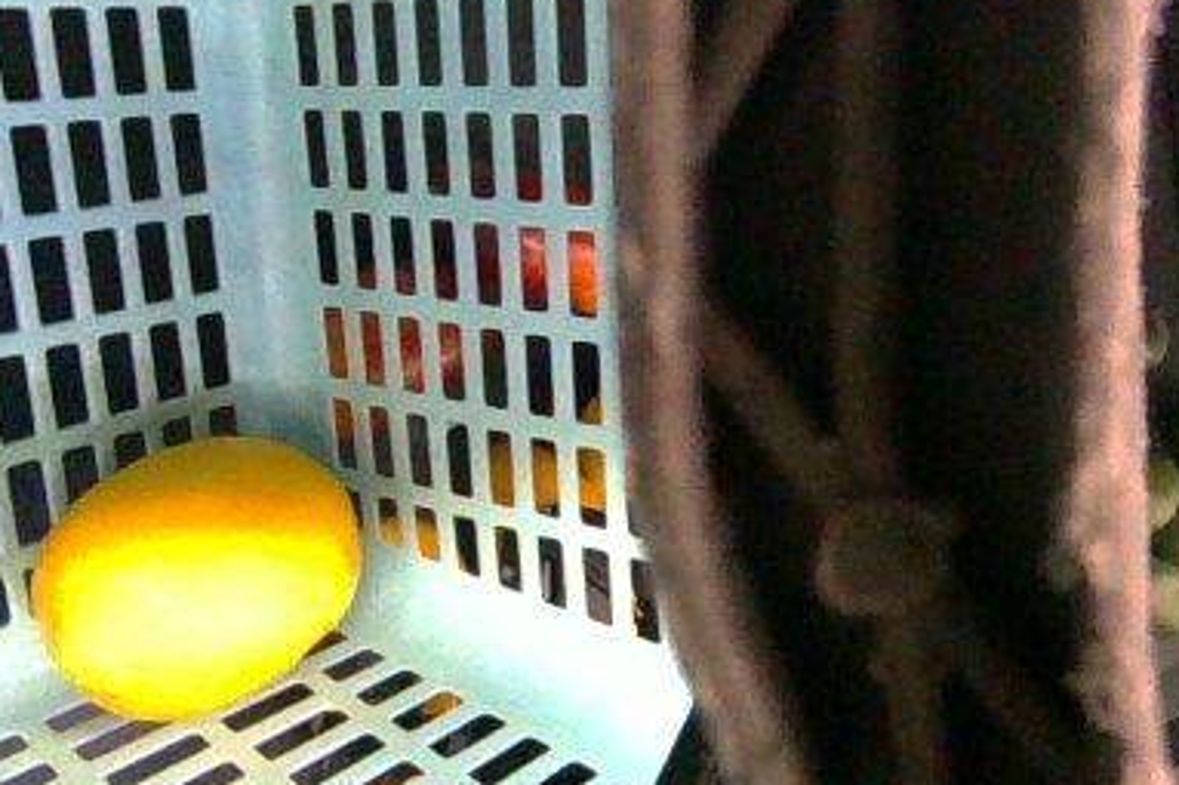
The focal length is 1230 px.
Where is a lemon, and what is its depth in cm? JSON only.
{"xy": [201, 571], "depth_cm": 27.4}
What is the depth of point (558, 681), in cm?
29.9
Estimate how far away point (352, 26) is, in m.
0.30
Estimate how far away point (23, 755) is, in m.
0.28
